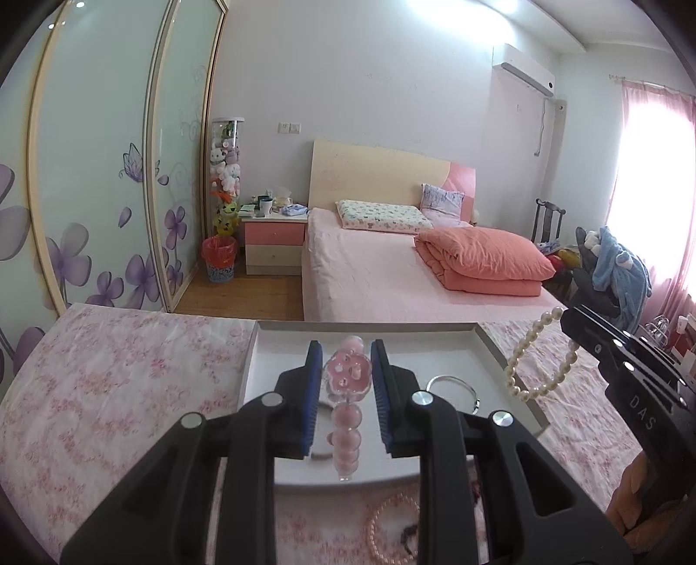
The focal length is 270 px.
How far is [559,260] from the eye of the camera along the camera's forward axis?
1764mm

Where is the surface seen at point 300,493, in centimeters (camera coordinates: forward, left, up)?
(16.9, 3.8, -17.4)

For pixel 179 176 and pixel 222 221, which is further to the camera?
pixel 222 221

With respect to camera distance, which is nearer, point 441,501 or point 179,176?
point 441,501

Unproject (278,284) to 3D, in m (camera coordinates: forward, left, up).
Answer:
(1.894, 0.497, -0.011)

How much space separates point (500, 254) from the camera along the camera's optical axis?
1153 mm

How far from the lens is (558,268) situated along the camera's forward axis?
1.781 metres

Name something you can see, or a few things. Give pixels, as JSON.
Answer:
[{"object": "white tray", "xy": [496, 343]}, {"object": "pink pearl bracelet", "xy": [387, 535]}, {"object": "pink bead bracelet", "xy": [347, 417]}, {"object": "silver bangle", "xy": [453, 387]}]

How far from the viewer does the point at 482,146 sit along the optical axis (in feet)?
6.876

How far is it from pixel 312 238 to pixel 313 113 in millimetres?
1070

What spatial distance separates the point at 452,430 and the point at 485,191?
282.1cm

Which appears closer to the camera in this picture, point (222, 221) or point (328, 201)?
point (222, 221)

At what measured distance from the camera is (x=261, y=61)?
1.475 m

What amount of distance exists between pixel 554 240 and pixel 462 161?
1228mm

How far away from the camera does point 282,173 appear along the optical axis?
1.981 m

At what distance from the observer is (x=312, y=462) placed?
204 mm

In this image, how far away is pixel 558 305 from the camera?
3.903 feet

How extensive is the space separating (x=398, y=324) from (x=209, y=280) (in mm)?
1837
